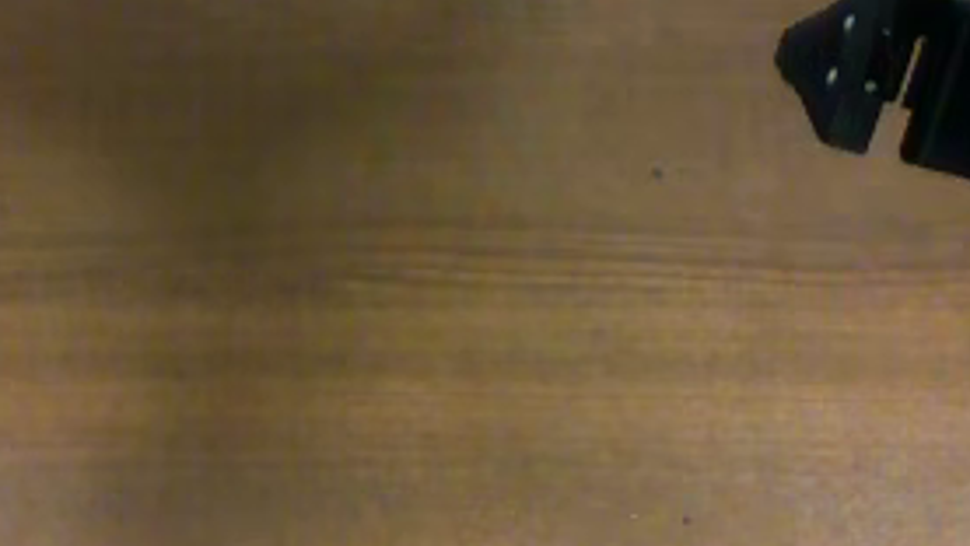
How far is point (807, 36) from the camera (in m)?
0.647
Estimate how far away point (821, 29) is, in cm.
63.7
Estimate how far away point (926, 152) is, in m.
0.581
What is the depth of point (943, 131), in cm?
58.2
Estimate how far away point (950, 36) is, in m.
0.580
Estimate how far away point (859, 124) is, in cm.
60.1
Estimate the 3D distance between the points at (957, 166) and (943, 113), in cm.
2.2
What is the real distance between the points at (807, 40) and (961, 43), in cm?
8.0
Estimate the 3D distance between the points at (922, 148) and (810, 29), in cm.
8.4
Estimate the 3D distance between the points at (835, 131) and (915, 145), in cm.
2.9
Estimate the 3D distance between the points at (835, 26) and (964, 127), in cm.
7.0
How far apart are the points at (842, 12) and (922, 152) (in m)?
0.069
